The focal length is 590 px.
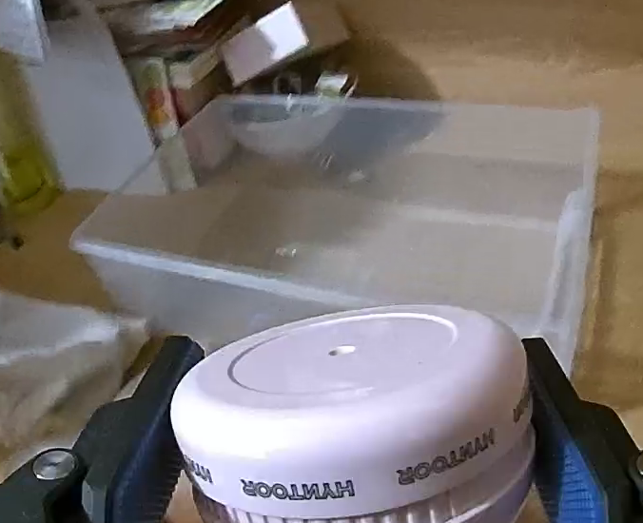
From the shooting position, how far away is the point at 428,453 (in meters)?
0.074

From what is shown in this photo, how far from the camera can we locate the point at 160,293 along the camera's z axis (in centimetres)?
30.1

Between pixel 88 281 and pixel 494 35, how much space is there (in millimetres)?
345

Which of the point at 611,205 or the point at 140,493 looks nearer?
the point at 140,493

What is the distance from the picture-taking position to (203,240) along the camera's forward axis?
40.2 cm

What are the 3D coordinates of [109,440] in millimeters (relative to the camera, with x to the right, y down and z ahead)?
(-33, 29, 86)

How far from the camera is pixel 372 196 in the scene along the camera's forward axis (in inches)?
15.73

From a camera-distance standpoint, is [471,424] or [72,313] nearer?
[471,424]

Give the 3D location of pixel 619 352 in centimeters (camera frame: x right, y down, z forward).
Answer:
(14.9, 4.9, 26.7)

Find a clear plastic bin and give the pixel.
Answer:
(361,229)

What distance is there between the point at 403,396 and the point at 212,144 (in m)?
0.348

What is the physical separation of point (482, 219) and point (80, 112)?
31.8 centimetres

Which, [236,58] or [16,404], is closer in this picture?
[16,404]

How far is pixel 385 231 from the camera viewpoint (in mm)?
373

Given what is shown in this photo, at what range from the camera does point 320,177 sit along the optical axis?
1.348ft

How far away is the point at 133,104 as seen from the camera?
40.6 cm

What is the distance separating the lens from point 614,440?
81 millimetres

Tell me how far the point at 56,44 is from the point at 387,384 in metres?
0.414
